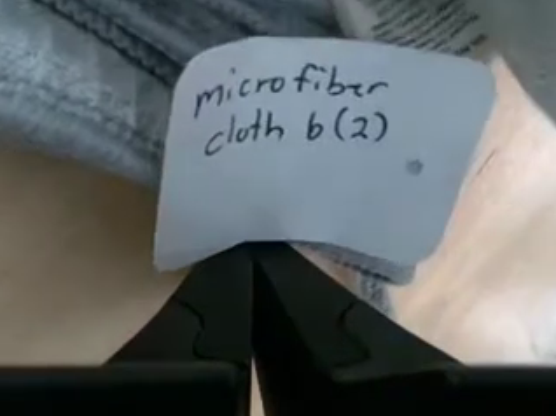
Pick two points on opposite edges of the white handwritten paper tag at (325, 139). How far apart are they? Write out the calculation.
True size ≈ 3.7 cm
Opposite edges: (319, 249), (332, 38)
Size in the image = √((332 - 319)² + (249 - 38)²) = 211 px
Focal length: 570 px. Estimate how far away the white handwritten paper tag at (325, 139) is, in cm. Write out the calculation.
Distance from the camera = focal length · true size / size in the image = 570 · 3.7 / 211 = 10.0 cm
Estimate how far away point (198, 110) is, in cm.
8.8
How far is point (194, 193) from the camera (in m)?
0.092
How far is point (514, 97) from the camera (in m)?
0.162
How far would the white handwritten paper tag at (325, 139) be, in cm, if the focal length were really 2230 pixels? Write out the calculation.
Distance from the camera = focal length · true size / size in the image = 2230 · 3.7 / 211 = 39.1 cm
